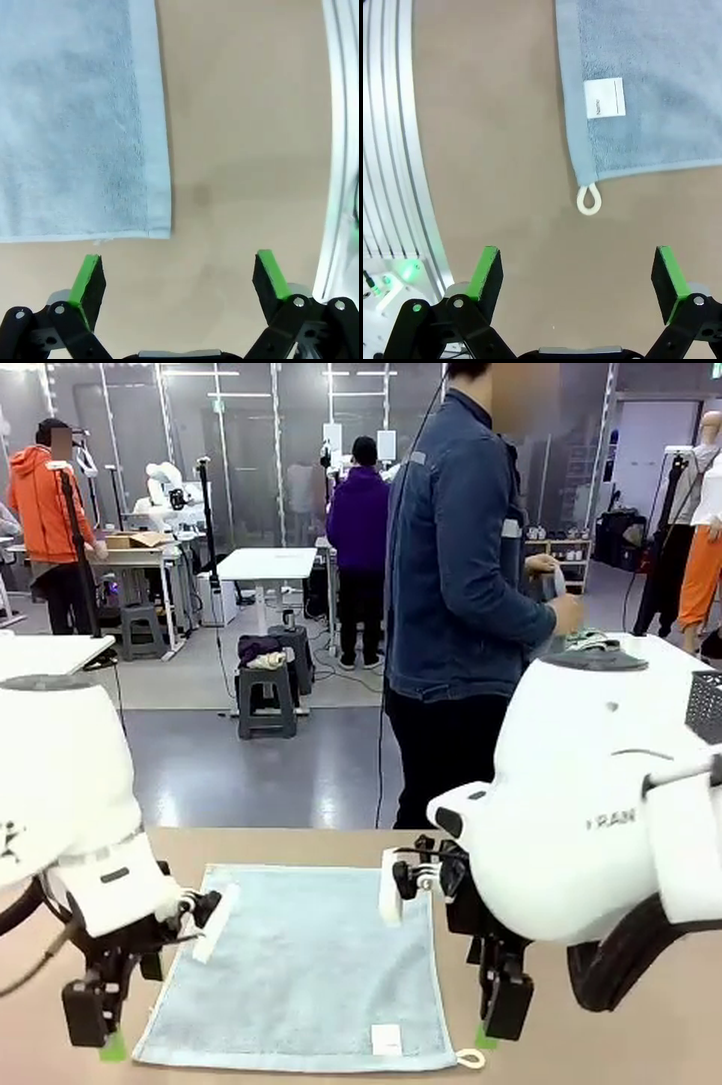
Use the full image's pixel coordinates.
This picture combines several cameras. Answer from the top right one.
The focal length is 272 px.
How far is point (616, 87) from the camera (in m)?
0.219
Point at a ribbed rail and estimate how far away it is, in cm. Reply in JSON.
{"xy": [371, 150], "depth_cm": 35.8}
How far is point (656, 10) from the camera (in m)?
0.198
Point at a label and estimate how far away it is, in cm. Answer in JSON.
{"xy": [605, 97], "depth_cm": 22.1}
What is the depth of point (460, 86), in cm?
21.3
